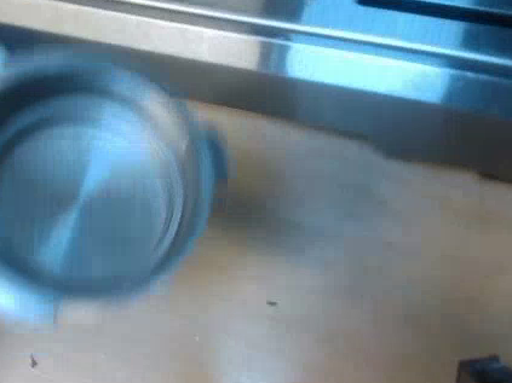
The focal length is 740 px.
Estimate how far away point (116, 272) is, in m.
0.175
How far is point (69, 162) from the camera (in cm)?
18.1
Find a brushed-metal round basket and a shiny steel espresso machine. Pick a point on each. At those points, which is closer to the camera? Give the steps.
Brushed-metal round basket: at (72, 184), depth ≈ 18.0 cm
Shiny steel espresso machine: at (271, 57), depth ≈ 24.9 cm
Compare the depths: 18.0 < 24.9
Answer: brushed-metal round basket
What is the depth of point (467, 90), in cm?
23.4
